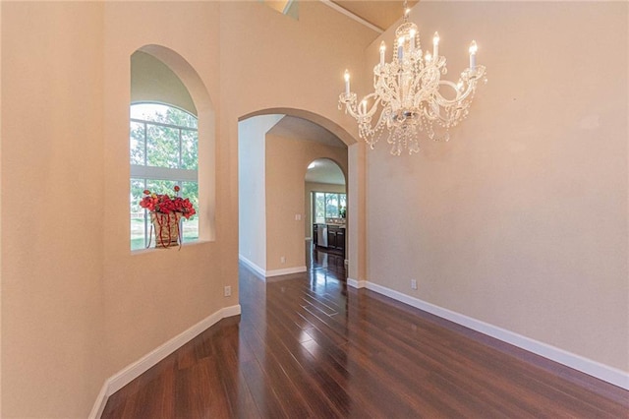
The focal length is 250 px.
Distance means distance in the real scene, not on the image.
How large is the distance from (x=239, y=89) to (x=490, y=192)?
3.07 meters

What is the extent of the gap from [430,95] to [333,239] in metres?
5.62

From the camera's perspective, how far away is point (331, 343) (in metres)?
2.36

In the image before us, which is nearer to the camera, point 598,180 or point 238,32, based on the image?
point 598,180

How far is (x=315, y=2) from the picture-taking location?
3697 mm

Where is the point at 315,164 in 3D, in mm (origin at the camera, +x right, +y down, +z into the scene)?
(49, -1498, 8211)

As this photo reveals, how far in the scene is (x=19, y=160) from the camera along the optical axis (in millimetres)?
894

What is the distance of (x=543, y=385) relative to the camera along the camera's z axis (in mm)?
1787

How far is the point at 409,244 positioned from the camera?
3.35 metres

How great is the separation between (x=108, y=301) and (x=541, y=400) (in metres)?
3.04

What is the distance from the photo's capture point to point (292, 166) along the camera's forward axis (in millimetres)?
5211

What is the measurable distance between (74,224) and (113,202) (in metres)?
0.53

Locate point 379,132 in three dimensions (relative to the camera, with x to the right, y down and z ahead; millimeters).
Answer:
(1020, -1204, 3826)

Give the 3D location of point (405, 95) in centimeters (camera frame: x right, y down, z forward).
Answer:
(81, -101, 219)

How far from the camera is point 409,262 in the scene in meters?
3.35

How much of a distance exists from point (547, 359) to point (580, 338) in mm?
315

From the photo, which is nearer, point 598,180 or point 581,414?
point 581,414

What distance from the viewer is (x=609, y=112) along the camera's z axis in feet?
5.86

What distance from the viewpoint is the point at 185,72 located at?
2594 millimetres

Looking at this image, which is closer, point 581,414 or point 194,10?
point 581,414

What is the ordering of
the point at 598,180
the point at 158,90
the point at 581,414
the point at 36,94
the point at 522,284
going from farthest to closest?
the point at 158,90, the point at 522,284, the point at 598,180, the point at 581,414, the point at 36,94

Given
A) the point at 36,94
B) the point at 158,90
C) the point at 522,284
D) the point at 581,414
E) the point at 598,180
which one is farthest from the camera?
the point at 158,90

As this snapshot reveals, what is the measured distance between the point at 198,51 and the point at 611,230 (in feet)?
12.9
